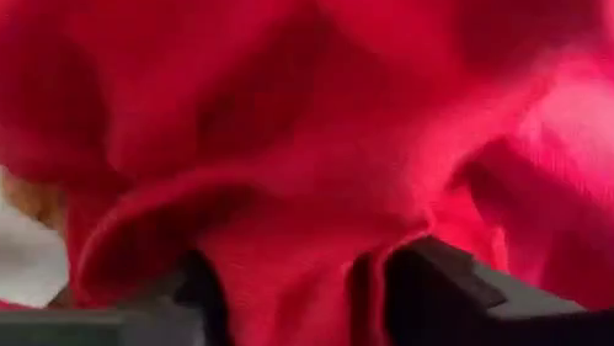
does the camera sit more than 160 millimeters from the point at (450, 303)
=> no
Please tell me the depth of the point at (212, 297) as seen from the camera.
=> 66 millimeters
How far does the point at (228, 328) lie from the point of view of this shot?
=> 75 millimeters
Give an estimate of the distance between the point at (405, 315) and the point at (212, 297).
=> 46 millimeters
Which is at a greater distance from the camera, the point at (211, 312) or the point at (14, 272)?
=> the point at (14, 272)
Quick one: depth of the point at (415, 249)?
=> 86 millimeters
